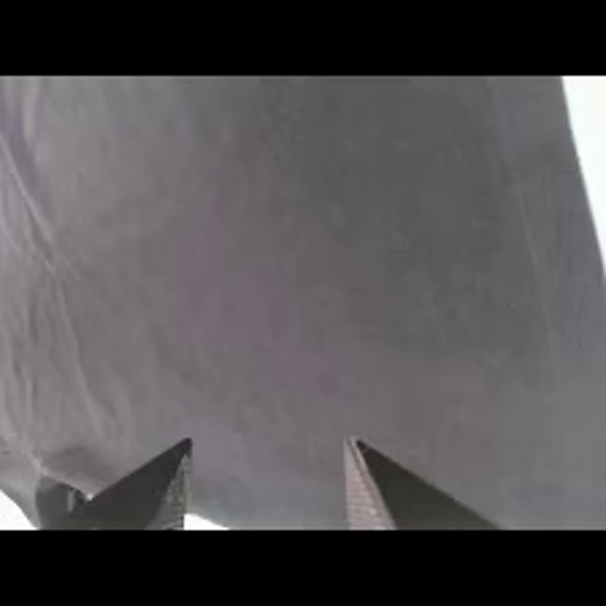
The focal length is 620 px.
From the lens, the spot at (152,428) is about 37.4 cm away.
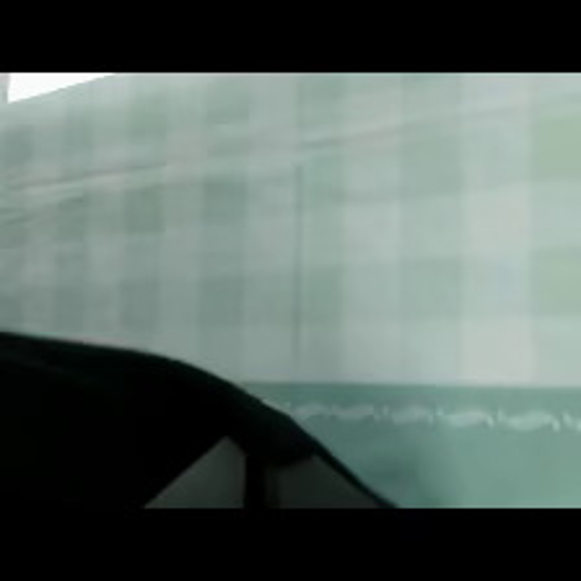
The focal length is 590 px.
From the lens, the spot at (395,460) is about 39.3 cm away.
